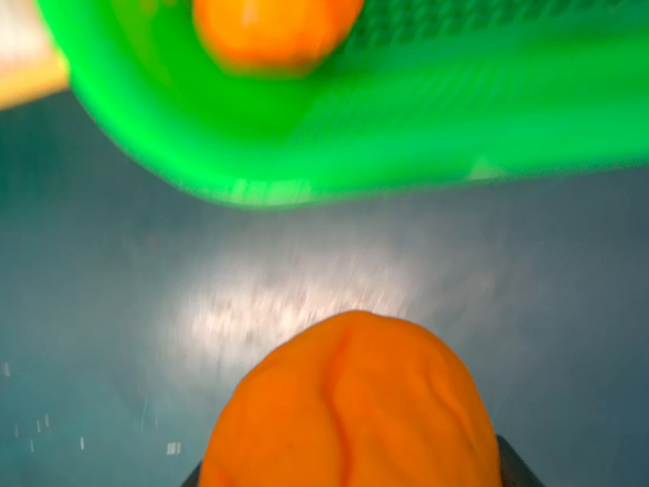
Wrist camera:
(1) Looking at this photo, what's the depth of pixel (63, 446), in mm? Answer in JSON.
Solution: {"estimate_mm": 335}
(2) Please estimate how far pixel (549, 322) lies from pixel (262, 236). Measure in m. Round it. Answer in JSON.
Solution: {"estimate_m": 0.18}
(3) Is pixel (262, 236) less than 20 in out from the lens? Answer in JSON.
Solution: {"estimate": true}
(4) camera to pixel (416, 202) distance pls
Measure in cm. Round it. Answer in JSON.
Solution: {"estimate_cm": 22}
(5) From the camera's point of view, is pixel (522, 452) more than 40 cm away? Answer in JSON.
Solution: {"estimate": false}
